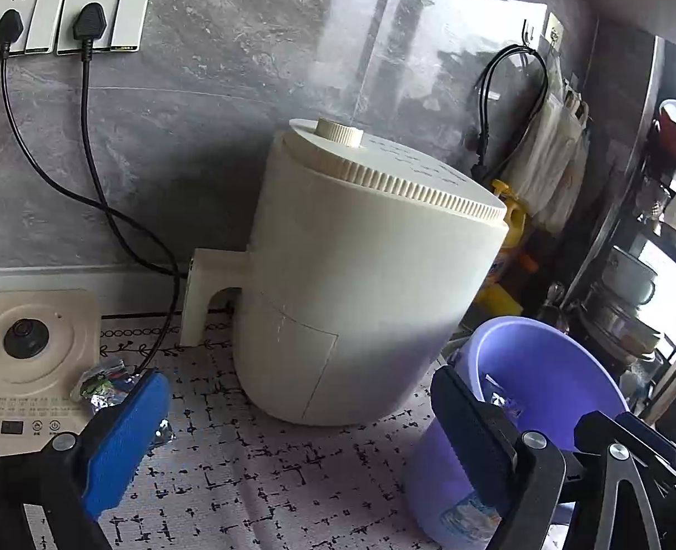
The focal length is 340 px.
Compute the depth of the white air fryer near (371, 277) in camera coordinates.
8.9 inches.

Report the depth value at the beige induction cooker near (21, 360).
8.5 inches.

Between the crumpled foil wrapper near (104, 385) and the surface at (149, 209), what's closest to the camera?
The crumpled foil wrapper near (104, 385).

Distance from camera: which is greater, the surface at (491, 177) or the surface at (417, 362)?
The surface at (491, 177).

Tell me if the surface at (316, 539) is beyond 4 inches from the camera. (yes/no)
Yes.

